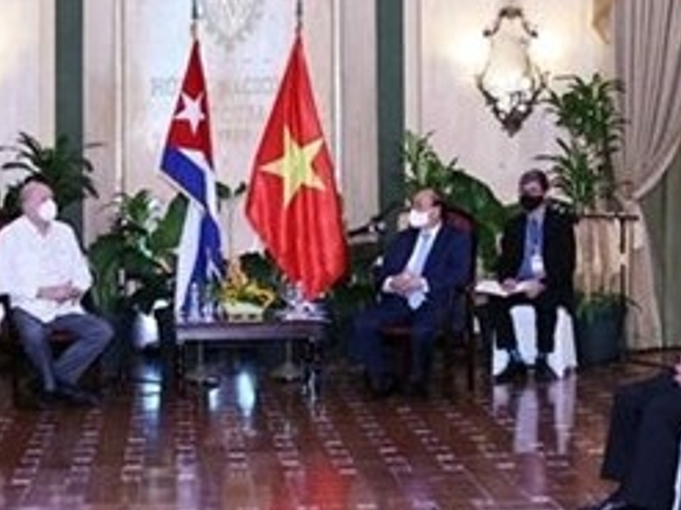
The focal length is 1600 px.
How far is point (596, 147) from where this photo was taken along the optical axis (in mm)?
11184

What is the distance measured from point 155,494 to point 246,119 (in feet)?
15.8

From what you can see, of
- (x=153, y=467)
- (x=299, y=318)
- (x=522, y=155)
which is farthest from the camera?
(x=522, y=155)

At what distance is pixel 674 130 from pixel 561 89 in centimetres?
86

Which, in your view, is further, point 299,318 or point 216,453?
point 299,318

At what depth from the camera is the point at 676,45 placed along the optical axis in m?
11.5

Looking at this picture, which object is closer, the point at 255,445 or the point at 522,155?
the point at 255,445

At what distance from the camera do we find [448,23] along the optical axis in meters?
11.3

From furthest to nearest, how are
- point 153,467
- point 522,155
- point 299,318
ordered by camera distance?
point 522,155, point 299,318, point 153,467

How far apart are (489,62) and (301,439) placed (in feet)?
13.2

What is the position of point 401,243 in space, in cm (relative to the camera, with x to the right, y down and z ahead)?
(38, -7, 1001)

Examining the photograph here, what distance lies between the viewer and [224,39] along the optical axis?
11322 mm

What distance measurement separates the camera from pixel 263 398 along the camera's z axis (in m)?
9.57

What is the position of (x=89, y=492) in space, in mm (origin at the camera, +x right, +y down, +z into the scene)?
(-1108, 1046, 7031)

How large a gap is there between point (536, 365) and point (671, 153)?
6.76 feet

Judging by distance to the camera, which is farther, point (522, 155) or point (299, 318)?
point (522, 155)

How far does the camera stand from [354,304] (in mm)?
10666

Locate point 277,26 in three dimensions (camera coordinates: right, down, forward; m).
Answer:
(-0.45, -1.63, 11.33)

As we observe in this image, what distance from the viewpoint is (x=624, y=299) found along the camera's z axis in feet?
36.6

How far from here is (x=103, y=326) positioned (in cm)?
936

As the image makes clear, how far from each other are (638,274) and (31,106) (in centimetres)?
448

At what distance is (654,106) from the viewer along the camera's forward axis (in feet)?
37.5

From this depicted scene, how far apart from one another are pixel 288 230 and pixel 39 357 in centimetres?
167
